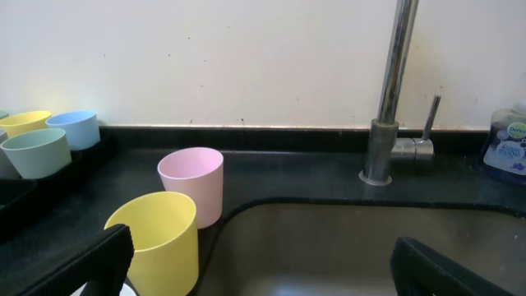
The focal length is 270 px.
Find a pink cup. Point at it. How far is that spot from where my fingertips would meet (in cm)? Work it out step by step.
Where the fingertips would meet: pixel (262, 246), depth ≈ 9.7 cm
Pink cup: pixel (191, 184), depth ≈ 29.5 cm
Forward = object depth - fingertip depth = 29.5 - 9.7 = 19.8 cm
Right of the fingertips ≈ -7.7 cm
Down from the fingertips ≈ 0.3 cm
Straight-line distance = sqrt(forward^2 + right^2 + down^2) = sqrt(19.8^2 + (-7.7)^2 + 0.3^2) = 21.2 cm
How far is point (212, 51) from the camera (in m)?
0.453
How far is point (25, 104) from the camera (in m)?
0.533
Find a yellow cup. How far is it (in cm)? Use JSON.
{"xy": [154, 238], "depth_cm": 26.9}
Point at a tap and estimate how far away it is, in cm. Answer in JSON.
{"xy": [392, 98], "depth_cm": 35.4}
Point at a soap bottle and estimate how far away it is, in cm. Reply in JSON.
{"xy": [505, 147], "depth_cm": 40.7}
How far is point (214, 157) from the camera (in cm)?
34.4
